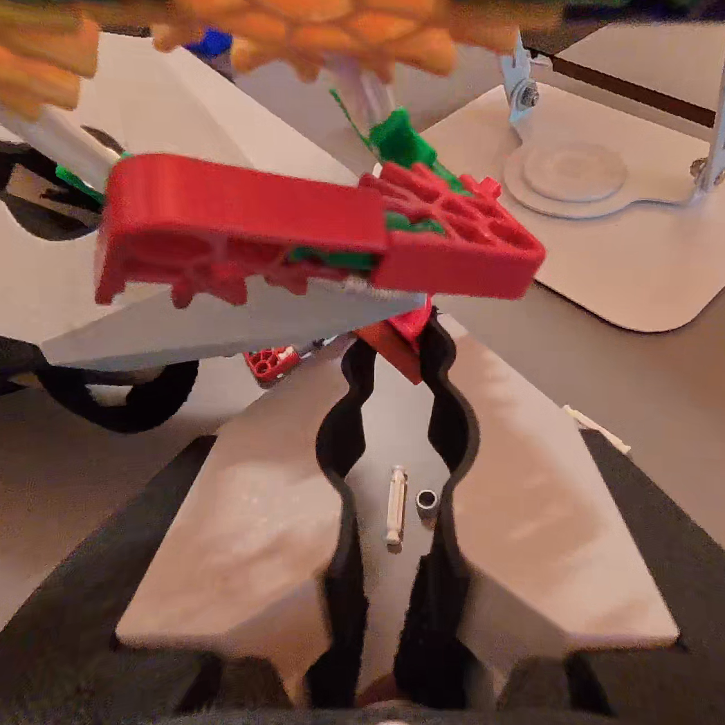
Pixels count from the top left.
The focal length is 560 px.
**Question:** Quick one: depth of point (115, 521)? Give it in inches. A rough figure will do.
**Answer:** 3in.

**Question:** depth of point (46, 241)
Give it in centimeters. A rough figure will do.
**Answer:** 10cm.

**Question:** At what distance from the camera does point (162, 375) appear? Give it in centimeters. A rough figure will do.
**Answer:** 14cm.

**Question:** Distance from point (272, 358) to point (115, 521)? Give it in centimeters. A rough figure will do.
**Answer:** 21cm.

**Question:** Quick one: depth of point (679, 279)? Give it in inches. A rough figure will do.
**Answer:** 11in.

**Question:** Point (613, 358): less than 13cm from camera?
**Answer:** No.

